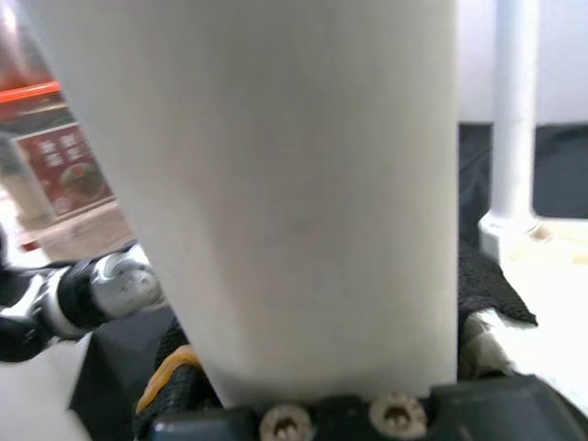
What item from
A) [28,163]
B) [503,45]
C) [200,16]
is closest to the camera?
[200,16]

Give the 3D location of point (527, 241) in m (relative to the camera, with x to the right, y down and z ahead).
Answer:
(0.248, 0.026, 0.392)

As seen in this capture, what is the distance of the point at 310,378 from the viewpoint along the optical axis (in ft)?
0.205

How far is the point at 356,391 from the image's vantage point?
6.4cm

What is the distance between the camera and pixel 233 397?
0.070 m

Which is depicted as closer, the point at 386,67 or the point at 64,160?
the point at 386,67

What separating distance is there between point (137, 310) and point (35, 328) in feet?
0.289

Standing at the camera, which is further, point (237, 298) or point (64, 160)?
point (64, 160)

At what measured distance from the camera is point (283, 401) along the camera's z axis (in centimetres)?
6.6

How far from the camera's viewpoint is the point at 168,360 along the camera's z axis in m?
0.074

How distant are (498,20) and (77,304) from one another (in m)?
0.434

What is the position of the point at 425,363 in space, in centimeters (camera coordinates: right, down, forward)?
(2.4, 2.6, 6.6)

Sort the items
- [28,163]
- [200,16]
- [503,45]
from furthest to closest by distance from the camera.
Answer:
[28,163] → [503,45] → [200,16]

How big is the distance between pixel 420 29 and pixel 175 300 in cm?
5.5

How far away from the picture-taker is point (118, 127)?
0.155ft

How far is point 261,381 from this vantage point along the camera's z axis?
6.4 cm

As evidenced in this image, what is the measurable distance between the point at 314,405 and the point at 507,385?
0.101 feet

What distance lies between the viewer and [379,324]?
0.058 meters

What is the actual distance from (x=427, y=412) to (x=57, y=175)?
2.265 feet

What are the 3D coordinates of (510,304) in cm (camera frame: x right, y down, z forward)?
(4.0, 1.6, 6.9)

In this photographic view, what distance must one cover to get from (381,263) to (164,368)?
4.9 cm

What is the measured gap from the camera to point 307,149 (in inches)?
1.75

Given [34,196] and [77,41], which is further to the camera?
[34,196]
